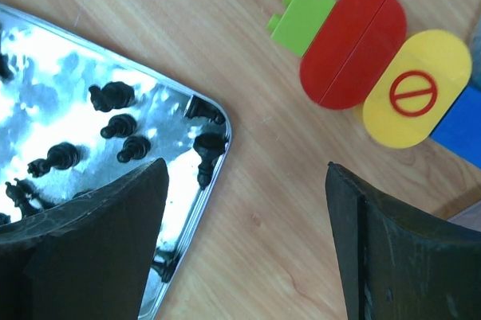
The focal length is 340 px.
Input: Which one is more distant from the lens: the tray at (7, 116) or the yellow block?
Output: tray
Input: Estimate the yellow block's real width, not how big it looks in the image. Give it in centimetres. No need to be exact. Number only.
Output: 4
Input: Report the longest visible dimension of the yellow block. Give it in centimetres. No need to be exact. Number only.
Output: 6
